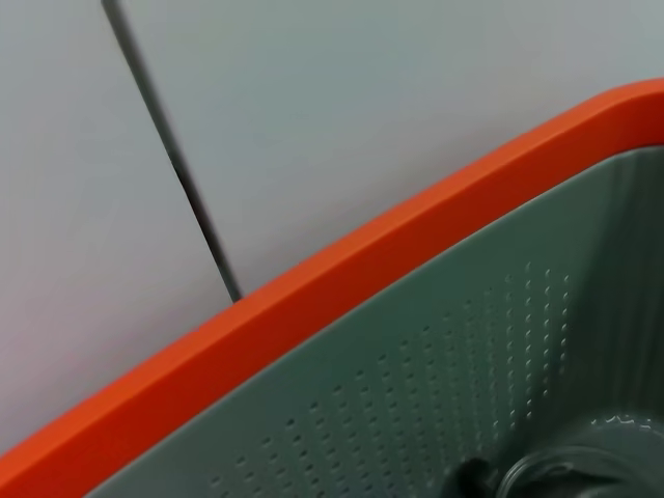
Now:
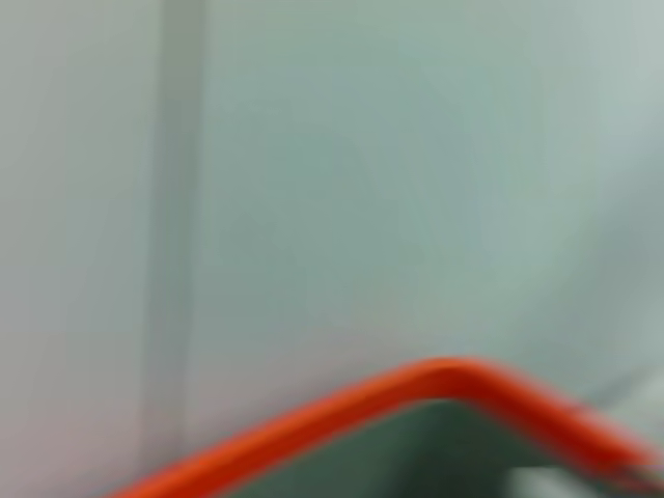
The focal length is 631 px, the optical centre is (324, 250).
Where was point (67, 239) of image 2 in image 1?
out of view
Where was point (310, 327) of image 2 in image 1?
[478, 65]
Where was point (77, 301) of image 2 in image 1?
[84, 67]
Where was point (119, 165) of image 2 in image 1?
out of view
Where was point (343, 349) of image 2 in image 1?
[537, 96]
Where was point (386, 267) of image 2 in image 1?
out of view
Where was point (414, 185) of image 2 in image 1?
out of view
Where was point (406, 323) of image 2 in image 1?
[636, 40]
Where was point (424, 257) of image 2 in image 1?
out of view
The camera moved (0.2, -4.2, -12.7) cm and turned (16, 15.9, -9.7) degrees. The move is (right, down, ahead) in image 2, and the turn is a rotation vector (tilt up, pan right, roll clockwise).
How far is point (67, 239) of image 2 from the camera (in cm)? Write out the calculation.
Same point in image 1: out of view, so can't triangulate
Estimated depth ≈ 28.3 cm
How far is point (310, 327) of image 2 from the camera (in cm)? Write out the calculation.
Same point in image 1: (478, 65)
Lens distortion: small
Without the rotation = (478, 65) rotated by (-16, -15.9, 9.7) degrees = (310, 261)
Shift in y = 261 - 327 = -66 px
Pixels from centre = 261 - 250 = 11 px
Depth = (focal length * move down - pixels from centre * move ahead) / shift = (631 * (-4.2) - 11 * (-12.7)) / (-66) = (-2650.2 - (-139.7)) / (-66) = -2510.5 / (-66) = 38.0 cm
